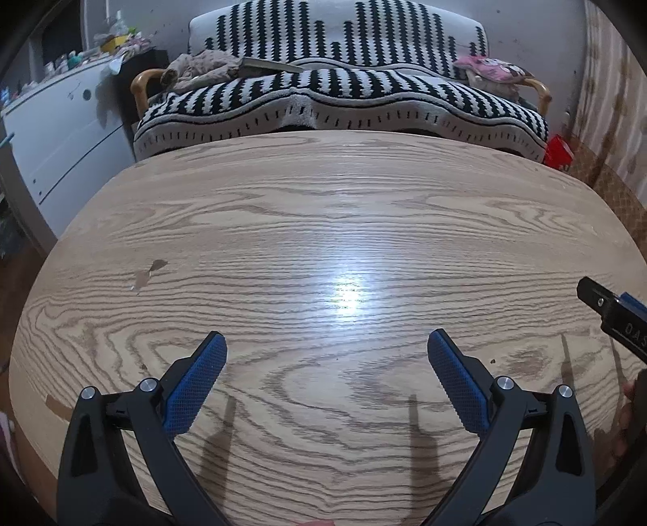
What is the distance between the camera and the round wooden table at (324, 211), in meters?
Roughly 0.230 m.
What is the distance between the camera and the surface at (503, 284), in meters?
Roughly 0.170 m.
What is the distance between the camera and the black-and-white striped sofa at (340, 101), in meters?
Roughly 0.612 m.
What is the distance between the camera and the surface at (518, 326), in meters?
Roughly 0.145 m.
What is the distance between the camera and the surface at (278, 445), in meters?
Roughly 0.109 m.
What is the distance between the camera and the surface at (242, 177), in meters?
Roughly 0.278 m.
